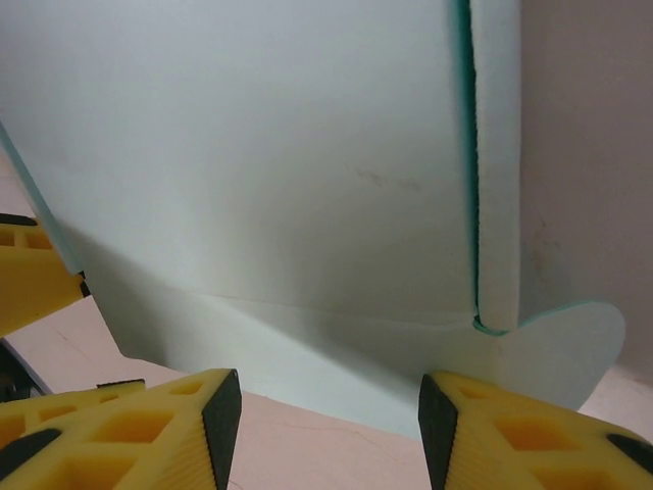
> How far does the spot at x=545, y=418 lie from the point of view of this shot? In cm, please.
6.9 cm
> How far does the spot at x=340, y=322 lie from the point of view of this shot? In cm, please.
9.5 cm
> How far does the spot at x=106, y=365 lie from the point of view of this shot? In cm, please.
23.1 cm
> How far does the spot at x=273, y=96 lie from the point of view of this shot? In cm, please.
7.4 cm
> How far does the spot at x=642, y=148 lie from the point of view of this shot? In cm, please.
9.1 cm
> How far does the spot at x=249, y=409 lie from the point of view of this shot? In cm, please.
17.7 cm
